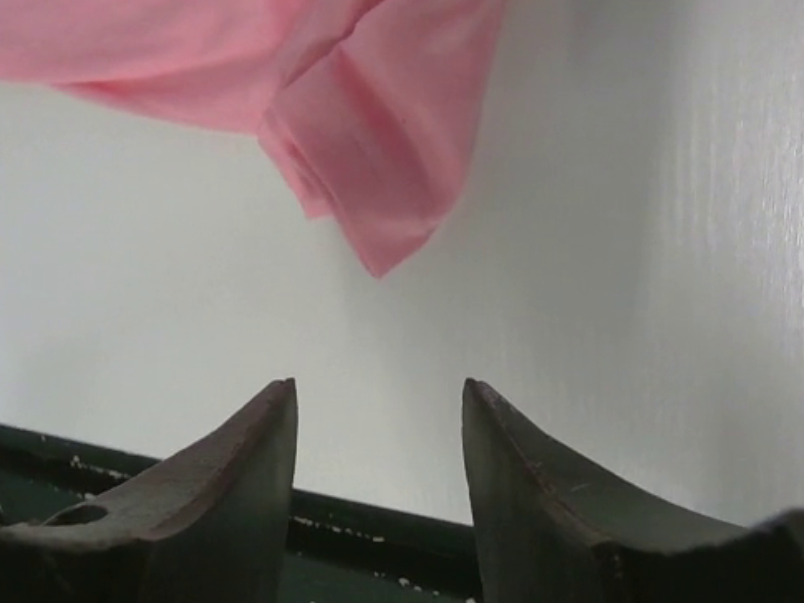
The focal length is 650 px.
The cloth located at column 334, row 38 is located 11.4 cm from the end effector's fingertips.
